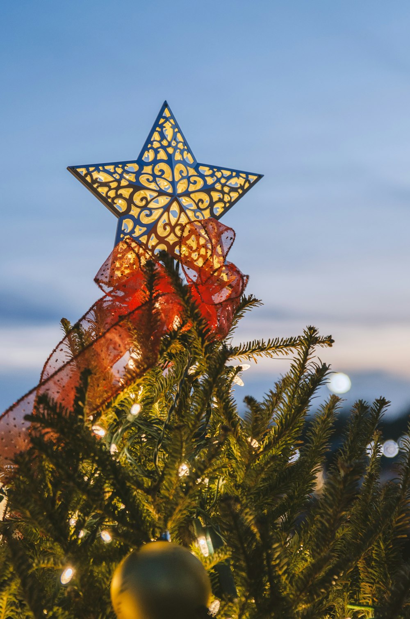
Before the grasp: does the star topper near (163, 188) fit within a 100 millimetres grip aperture? no
How far does the camera sit from the star topper near (163, 188) in millimeters? 916
